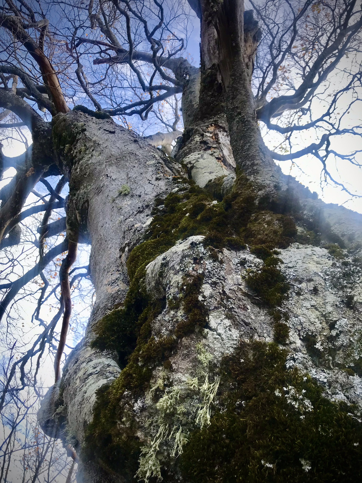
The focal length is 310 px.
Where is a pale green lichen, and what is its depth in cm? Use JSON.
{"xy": [207, 401], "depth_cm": 46.0}
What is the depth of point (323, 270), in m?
0.578
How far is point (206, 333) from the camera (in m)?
0.524
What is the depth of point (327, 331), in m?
0.494
